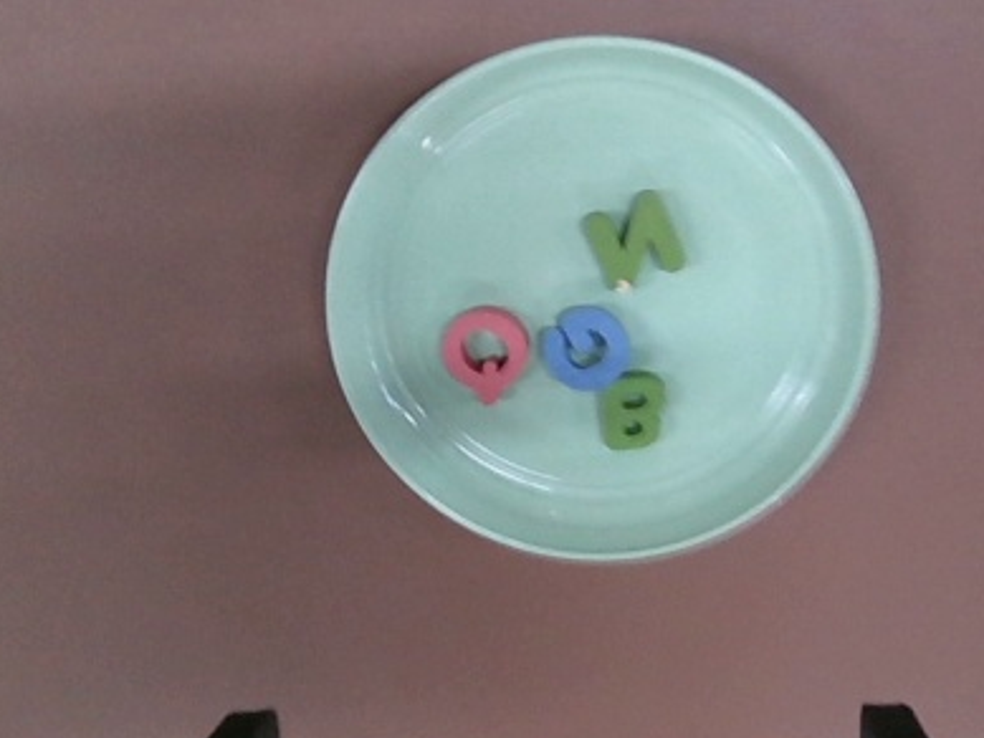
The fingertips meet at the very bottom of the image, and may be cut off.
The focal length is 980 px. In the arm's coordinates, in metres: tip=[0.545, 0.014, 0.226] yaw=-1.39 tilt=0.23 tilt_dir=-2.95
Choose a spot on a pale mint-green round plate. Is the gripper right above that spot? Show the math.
Pale mint-green round plate: pixel (469, 198)
Spot straight below the gripper: (598, 324)
Offset right in the image ≈ -0.046 m
Offset up in the image ≈ 0.048 m
Image right, in the arm's axes = (cos(yaw), sin(yaw)) = (cos(-1.39), sin(-1.39)) = (0.180, -0.984)
Image up, in the arm's axes = (-sin(yaw), cos(yaw)) = (0.984, 0.180)
Move = offset right · image right + offset up · image up = -0.046 · (0.180, -0.984) + 0.048 · (0.984, 0.180) = (0.039, 0.054) m
Target = tip + move = (0.545, 0.014) + (0.039, 0.054) = (0.584, 0.068) m
Length of the move = √(0.039² + 0.054²) = 0.067 m
Lined up (within 0.02 m)? 0.067 ≥ 0.02, so no
